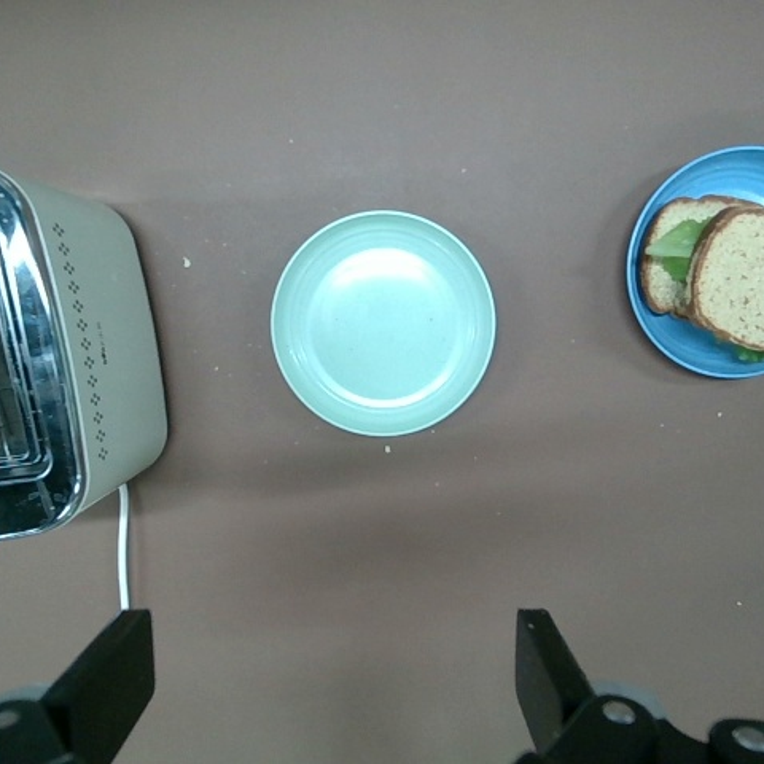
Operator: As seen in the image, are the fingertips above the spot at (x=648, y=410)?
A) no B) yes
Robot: A) no
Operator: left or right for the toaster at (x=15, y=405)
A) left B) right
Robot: A) left
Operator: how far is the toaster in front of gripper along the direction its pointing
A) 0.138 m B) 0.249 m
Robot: B) 0.249 m
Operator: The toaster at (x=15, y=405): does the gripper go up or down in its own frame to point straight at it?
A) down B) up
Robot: B) up
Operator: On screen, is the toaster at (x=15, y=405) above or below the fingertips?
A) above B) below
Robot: A) above
